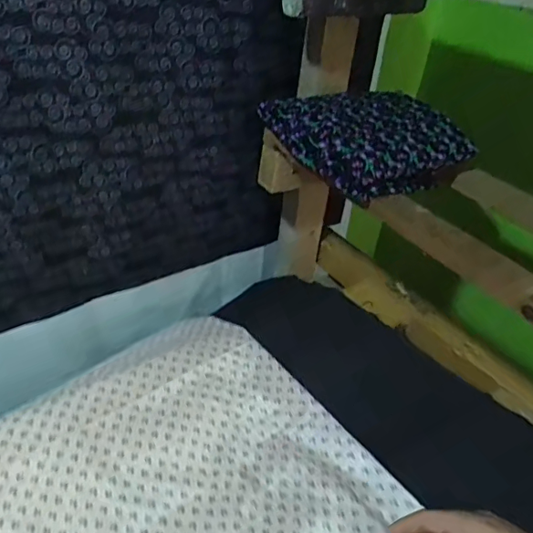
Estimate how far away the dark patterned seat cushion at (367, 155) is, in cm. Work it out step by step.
Opposite edges: (257, 110), (477, 151)
Physical size ≈ 26.9 cm
Apparent size = √((477 − 257)² + (151 − 110)²) = 224 px
Focal length ≈ 520 px
Distance from the camera = focal length × physical size / apparent size = 520 × 26.9 / 224 = 62.4 cm
